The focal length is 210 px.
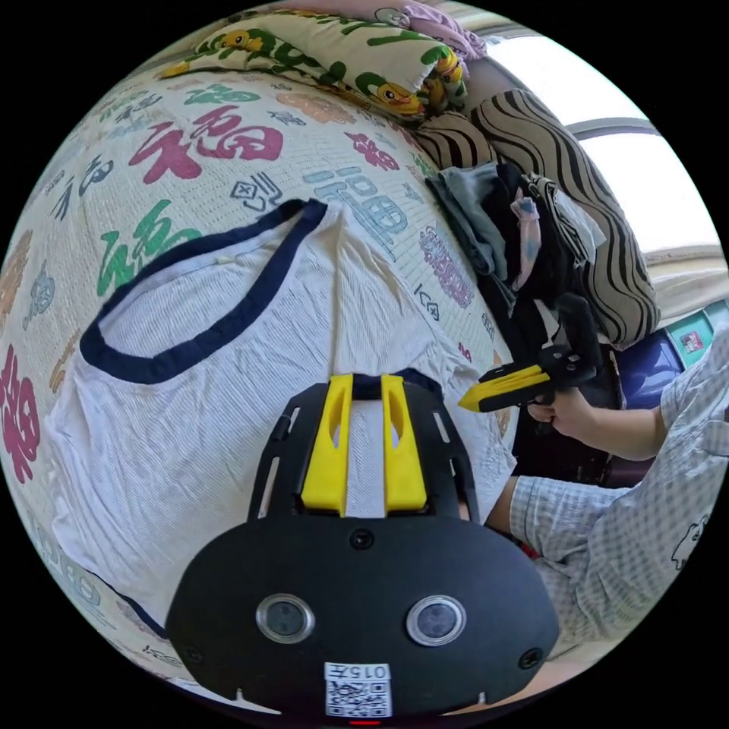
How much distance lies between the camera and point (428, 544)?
44 millimetres

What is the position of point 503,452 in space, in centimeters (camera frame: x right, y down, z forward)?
(33.1, 19.5, 44.2)

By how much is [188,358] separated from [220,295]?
0.199ft

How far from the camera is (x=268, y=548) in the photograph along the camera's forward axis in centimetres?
4.1

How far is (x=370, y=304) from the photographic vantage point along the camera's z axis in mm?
249

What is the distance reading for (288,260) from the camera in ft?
0.62

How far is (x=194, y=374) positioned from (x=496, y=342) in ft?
1.91

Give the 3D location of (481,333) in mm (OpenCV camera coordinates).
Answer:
(245, -85, 423)

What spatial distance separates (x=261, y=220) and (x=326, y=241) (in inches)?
3.06

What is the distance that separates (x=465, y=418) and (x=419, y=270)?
0.853ft

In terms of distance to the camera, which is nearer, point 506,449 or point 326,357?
point 326,357

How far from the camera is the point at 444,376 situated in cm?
31.0

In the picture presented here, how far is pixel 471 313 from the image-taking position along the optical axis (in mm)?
406

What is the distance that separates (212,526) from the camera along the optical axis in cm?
12.8

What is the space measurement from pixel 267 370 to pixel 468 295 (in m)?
0.42

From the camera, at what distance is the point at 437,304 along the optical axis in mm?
333

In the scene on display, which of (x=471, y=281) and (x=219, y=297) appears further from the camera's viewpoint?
(x=471, y=281)

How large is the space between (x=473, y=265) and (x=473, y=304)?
0.427 feet

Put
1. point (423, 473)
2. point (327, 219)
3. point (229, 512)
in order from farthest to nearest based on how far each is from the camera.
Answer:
point (327, 219) → point (229, 512) → point (423, 473)

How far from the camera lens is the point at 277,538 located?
44mm

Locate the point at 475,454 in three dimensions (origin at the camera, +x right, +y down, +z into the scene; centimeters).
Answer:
(20.8, 15.6, 36.5)

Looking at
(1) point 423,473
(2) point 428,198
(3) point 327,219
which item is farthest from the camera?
(2) point 428,198

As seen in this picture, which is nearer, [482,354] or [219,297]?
[219,297]
